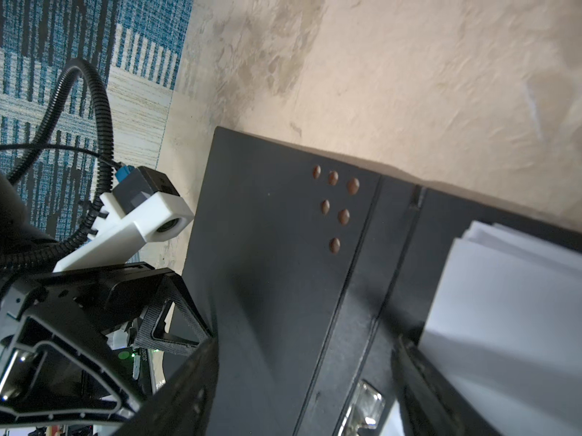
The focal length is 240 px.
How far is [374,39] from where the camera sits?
0.124 m

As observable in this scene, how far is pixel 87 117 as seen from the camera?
51.6 cm

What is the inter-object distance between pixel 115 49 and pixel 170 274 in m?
0.486

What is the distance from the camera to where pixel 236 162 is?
232mm

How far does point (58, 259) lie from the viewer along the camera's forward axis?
0.208 metres

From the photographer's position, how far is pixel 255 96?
0.724ft

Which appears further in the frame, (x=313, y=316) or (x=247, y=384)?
(x=247, y=384)

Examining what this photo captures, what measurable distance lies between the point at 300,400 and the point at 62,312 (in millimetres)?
150

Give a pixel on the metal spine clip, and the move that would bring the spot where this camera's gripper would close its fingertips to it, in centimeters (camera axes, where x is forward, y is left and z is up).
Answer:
(367, 407), offset (0.9, -2.8, -2.7)

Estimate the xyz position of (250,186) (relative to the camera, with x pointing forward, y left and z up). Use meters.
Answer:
(0.207, 0.033, 0.024)

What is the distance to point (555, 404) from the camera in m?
0.062

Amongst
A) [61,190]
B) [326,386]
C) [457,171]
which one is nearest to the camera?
[457,171]

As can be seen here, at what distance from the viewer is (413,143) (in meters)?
0.103

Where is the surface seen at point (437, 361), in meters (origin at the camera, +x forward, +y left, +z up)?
(0.086, -0.053, -0.049)

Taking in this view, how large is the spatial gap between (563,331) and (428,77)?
0.095 m

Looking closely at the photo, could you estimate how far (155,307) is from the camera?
9.01 inches

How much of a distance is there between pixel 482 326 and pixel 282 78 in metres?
0.189

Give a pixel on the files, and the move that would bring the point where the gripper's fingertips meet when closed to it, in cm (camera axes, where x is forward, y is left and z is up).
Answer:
[547,320], offset (-2.9, -6.8, 2.2)

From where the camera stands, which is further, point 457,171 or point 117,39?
point 117,39
